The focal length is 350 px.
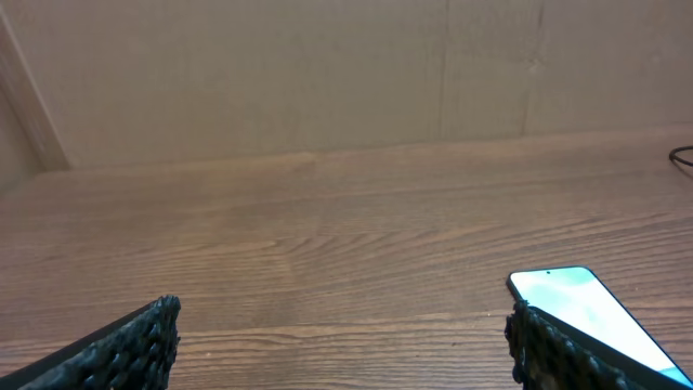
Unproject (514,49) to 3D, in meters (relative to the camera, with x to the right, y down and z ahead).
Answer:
(0.264, -0.231, 0.549)

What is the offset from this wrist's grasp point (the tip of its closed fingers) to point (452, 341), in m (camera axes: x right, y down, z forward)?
(0.083, 0.080, 0.179)

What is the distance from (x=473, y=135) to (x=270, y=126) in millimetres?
353

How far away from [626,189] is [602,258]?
0.160m

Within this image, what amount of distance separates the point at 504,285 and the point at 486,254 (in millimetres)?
44

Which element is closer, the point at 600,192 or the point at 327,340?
the point at 327,340

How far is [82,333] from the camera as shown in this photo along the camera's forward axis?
30.9 cm

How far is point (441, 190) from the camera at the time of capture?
1.548 ft

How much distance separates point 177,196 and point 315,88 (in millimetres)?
271

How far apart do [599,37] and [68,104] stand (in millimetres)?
862

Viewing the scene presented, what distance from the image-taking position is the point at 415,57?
55.2 centimetres

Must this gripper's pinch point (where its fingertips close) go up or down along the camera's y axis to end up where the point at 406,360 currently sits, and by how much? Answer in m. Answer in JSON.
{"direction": "down", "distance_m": 0.090}

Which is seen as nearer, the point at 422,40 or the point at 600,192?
the point at 600,192

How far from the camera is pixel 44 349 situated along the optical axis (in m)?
0.298

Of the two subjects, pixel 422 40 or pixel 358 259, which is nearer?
pixel 358 259

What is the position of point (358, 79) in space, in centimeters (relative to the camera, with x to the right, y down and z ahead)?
(1.9, -18.8, 56.7)

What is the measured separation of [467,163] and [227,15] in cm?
42.1

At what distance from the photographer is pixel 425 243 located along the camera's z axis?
1.247ft

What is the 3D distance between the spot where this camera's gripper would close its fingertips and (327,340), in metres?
0.207

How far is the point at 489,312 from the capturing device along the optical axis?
0.968ft

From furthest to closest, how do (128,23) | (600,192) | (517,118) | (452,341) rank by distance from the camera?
1. (517,118)
2. (128,23)
3. (600,192)
4. (452,341)

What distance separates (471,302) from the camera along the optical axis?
12.03 inches

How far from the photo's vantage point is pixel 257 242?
1.327 ft

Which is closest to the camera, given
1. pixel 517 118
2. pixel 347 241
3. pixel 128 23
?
pixel 347 241

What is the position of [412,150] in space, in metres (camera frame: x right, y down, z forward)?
(0.108, -0.077, 0.591)

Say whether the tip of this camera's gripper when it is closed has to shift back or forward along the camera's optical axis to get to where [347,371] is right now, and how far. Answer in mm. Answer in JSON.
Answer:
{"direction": "forward", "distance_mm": 165}

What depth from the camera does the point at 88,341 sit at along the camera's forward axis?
2.67 inches
